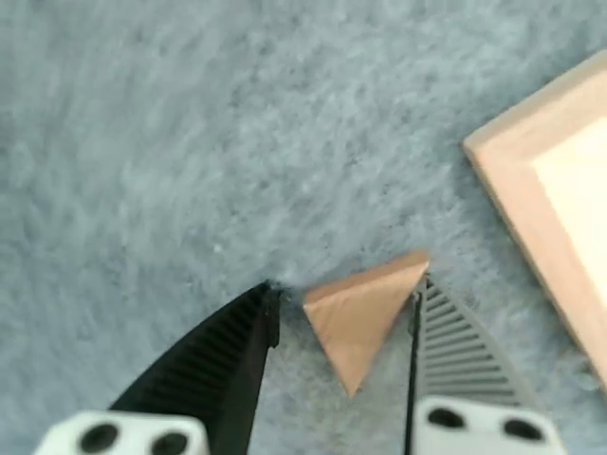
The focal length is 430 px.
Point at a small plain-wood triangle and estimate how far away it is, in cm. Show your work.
Pixel: (363, 313)
Edges: (321, 285), (391, 326)
Apparent size = √((391 − 321)² + (326 − 285)²) = 81 px
Real size ≈ 2.1 cm
Depth = focal length × real size ÷ apparent size = 430 × 2.1 ÷ 81 = 11.1 cm
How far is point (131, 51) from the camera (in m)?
0.088
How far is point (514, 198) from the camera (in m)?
0.096
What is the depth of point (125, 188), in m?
0.100
